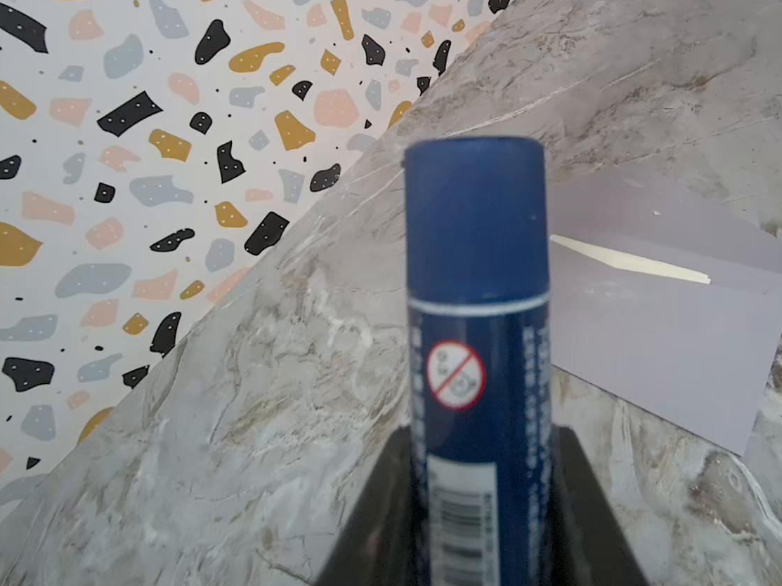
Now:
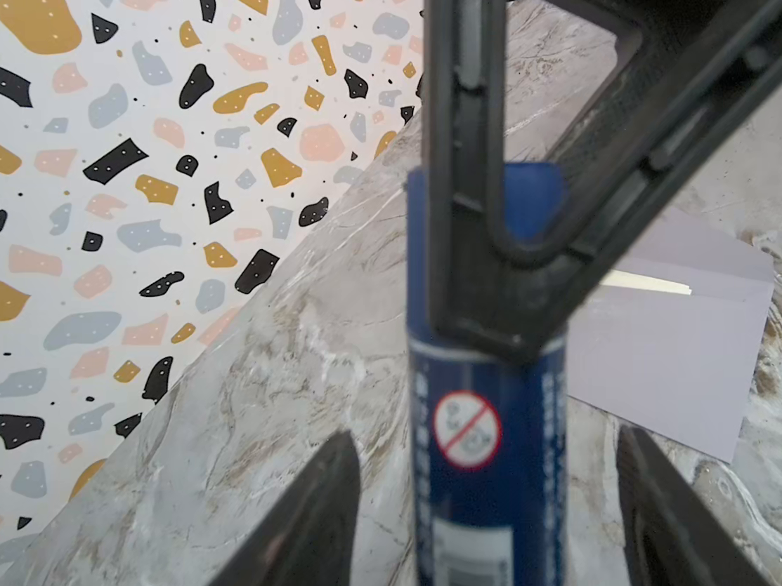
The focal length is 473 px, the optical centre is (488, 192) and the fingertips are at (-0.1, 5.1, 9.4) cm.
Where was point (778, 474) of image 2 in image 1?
out of view
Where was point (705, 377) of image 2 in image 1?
[720, 369]
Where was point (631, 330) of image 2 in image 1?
[646, 316]
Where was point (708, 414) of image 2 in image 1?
[721, 405]
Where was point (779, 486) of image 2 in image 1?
out of view
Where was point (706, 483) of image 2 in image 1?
[716, 474]
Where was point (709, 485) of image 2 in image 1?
[719, 476]
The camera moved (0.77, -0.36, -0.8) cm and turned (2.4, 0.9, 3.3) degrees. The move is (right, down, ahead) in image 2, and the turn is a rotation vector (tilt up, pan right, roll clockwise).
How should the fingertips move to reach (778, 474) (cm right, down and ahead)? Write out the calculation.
Same point in image 1: out of view, so can't triangulate
Estimated depth: about 24.3 cm
Right of the camera: about 14.9 cm
Down from the camera: about 13.5 cm
From the fingertips = (right, down, depth) - fingertips = (14.9, 13.5, 24.3) - (-0.1, 5.1, 9.4) = (15.0, 8.4, 14.9) cm
If I closed now, would that point be between the fingertips? no
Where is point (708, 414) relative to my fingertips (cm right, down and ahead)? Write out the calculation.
Same point in image 1: (721, 405)
Lens distortion: small
With the camera's turn undone = (721, 405) rotated by (-2.4, -0.9, -3.3) degrees = (729, 414)
Shift in x = 729 - 708 = 21 px
Pixels from centre = 729 - 488 = 241 px
Depth = (focal length * move right - pixels from centre * move ahead) / shift = (473 * 0.77 - 241 * (-0.8)) / 21 = (364.21 - (-192.8)) / 21 = 557.01 / 21 = 26.5 cm
Right of the camera: about 12.4 cm
Down from the camera: about 11.6 cm
From the fingertips = (right, down, depth) - fingertips = (12.4, 11.6, 26.5) - (-0.1, 5.1, 9.4) = (12.5, 6.5, 17.1) cm
If I closed now, would that point be between the fingertips? no
